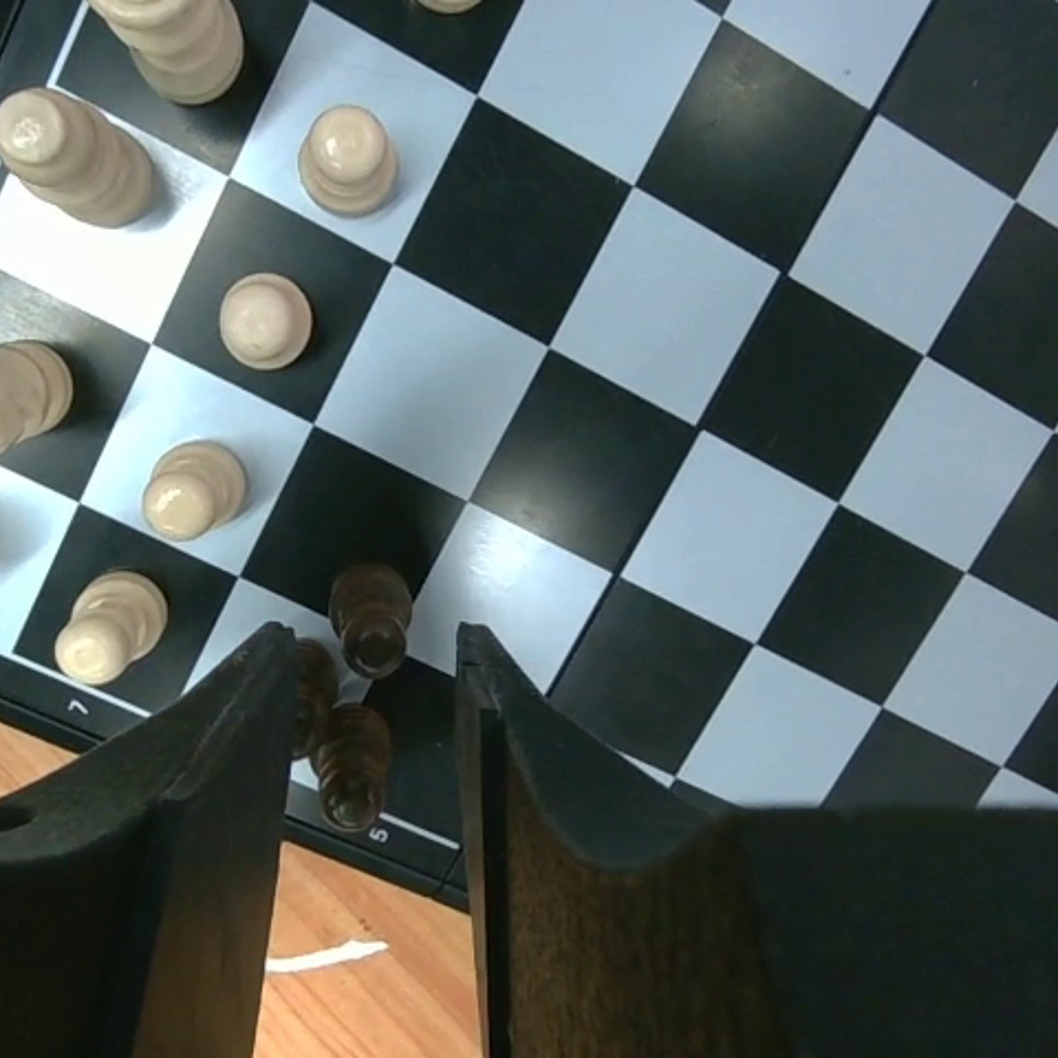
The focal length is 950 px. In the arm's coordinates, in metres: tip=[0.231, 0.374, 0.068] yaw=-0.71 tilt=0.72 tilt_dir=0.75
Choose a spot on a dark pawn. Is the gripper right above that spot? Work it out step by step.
Dark pawn: pixel (375, 620)
Going straight down, the gripper lands at: (373, 639)
Gap right in the picture ≈ 0.000 m
Gap up in the picture ≈ 0.003 m
Picture right, in the arm's axes = (cos(yaw), sin(yaw)) = (cos(-0.71), sin(-0.71)) = (0.758, -0.652)
Picture up, in the arm's axes = (-sin(yaw), cos(yaw)) = (0.652, 0.758)
Move = gap right × picture right + gap up × picture up = 0.000 × (0.758, -0.652) + 0.003 × (0.652, 0.758) = (0.002, 0.002) m
New position = tip + move = (0.231, 0.374) + (0.002, 0.002) = (0.233, 0.376) m
Distance to move = √(0.002² + 0.002²) = 0.003 m
Lined up (within 0.02 m)? 0.003 < 0.02, so yes
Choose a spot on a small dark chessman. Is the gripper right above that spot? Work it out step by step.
Small dark chessman: pixel (353, 761)
Going straight down, the gripper lands at: (373, 639)
Gap right in the picture ≈ -0.003 m
Gap up in the picture ≈ -0.025 m
Picture right, in the arm's axes = (cos(yaw), sin(yaw)) = (cos(-0.71), sin(-0.71)) = (0.758, -0.652)
Picture up, in the arm's axes = (-sin(yaw), cos(yaw)) = (0.652, 0.758)
Move = gap right × picture right + gap up × picture up = -0.003 × (0.758, -0.652) + (-0.025) × (0.652, 0.758) = (-0.019, -0.017) m
New position = tip + move = (0.231, 0.374) + (-0.019, -0.017) = (0.212, 0.357) m
Distance to move = √((-0.019)² + (-0.017)²) = 0.025 m
Lined up (within 0.02 m)? 0.025 ≥ 0.02, so no
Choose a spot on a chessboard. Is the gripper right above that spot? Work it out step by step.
Chessboard: pixel (721, 289)
Going straight down, the gripper lands at: (373, 639)
Gap right in the picture ≈ 0.064 m
Gap up in the picture ≈ 0.058 m
Picture right, in the arm's axes = (cos(yaw), sin(yaw)) = (cos(-0.71), sin(-0.71)) = (0.758, -0.652)
Picture up, in the arm's axes = (-sin(yaw), cos(yaw)) = (0.652, 0.758)
Move = gap right × picture right + gap up × picture up = 0.064 × (0.758, -0.652) + 0.058 × (0.652, 0.758) = (0.086, 0.002) m
New position = tip + move = (0.231, 0.374) + (0.086, 0.002) = (0.317, 0.376) m
Distance to move = √(0.086² + 0.002²) = 0.086 m
Lined up (within 0.02 m)? 0.086 ≥ 0.02, so no
